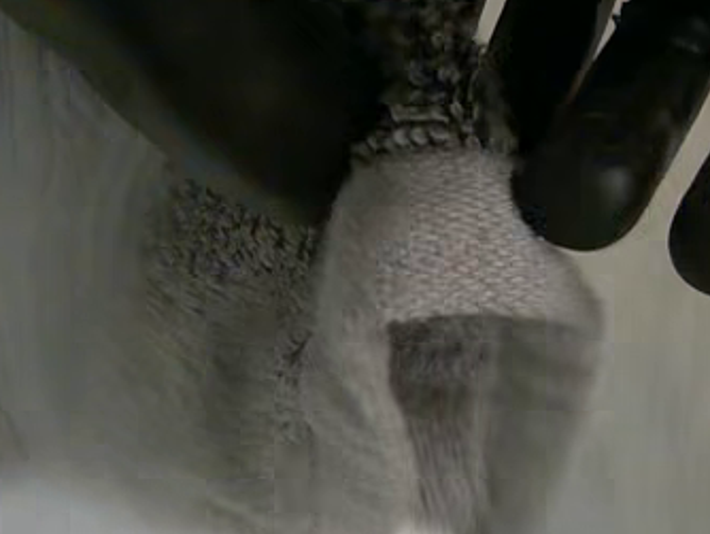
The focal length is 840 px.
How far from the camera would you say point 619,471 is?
654mm

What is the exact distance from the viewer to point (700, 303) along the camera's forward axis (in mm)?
583

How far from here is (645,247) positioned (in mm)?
585

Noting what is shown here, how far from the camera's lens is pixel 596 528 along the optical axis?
0.680 m

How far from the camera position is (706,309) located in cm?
58.2

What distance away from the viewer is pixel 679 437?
0.623m
